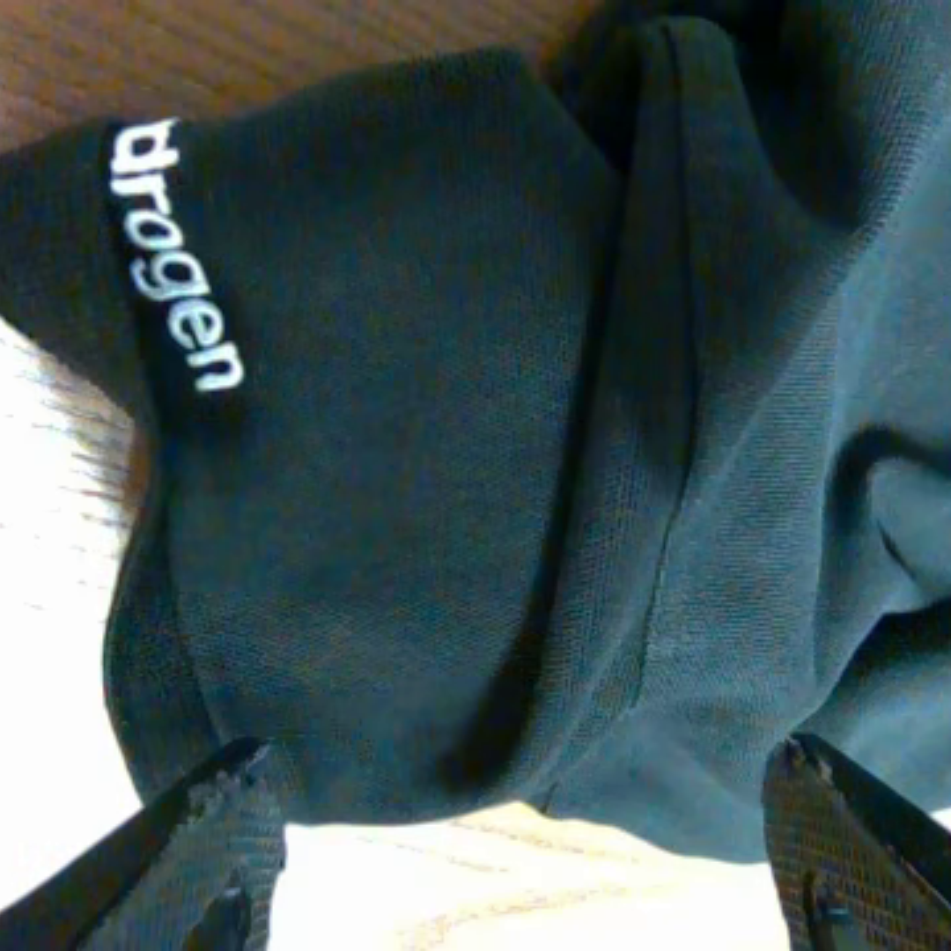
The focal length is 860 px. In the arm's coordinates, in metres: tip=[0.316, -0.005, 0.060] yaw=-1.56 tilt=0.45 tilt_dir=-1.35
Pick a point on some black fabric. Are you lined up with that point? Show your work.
Black fabric: at (780, 408)
Going straight down, the gripper lands at: (396, 596)
Error right in the image: about 0.058 m
Error up in the image: about 0.028 m
Image right, in the arm's axes = (cos(yaw), sin(yaw)) = (cos(-1.56), sin(-1.56)) = (0.011, -1.000)
Image up, in the arm's axes = (-sin(yaw), cos(yaw)) = (1.000, 0.011)
Move = error right * image right + error up * image up = 0.058 * (0.011, -1.000) + 0.028 * (1.000, 0.011) = (0.029, -0.058) m
Goal = tip + move = (0.316, -0.005) + (0.029, -0.058) = (0.345, -0.063) m
Distance to move = sqrt(0.029^2 + (-0.058)^2) = 0.065 m
Lined up (within 0.02 m)? 0.065 >= 0.02, so no
